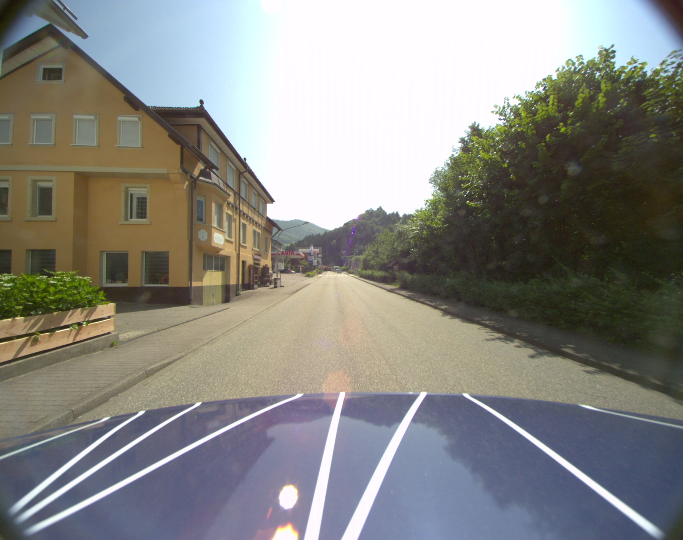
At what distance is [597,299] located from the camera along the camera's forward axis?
5316 millimetres

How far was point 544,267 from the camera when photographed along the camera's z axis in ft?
30.1

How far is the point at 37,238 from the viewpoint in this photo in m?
9.79

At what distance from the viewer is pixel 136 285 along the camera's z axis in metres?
10.5

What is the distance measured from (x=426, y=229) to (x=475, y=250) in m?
3.49

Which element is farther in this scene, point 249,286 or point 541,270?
point 249,286

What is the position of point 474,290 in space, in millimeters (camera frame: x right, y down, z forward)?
(5394, 741, 9831)

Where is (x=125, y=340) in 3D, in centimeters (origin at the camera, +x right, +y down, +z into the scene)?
(-518, 161, 572)

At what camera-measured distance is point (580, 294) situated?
6.06m

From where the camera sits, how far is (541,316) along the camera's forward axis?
21.3 ft

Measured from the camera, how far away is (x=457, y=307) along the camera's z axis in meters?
10.6

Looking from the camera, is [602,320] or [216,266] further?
[216,266]

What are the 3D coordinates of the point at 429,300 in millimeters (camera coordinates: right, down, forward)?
(4683, 1494, 12926)

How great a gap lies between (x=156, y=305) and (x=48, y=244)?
472 cm

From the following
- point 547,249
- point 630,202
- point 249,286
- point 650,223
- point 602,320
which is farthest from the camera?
point 249,286

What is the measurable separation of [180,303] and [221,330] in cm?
523

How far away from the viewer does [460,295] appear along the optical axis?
11307 millimetres

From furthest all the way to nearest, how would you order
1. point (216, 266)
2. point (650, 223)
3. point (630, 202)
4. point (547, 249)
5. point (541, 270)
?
1. point (216, 266)
2. point (547, 249)
3. point (541, 270)
4. point (630, 202)
5. point (650, 223)

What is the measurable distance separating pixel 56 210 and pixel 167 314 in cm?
640

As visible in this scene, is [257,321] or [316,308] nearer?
[257,321]

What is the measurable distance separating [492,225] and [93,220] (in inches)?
664

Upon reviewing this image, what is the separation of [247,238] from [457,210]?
1446 centimetres

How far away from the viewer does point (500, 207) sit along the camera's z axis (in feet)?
32.6
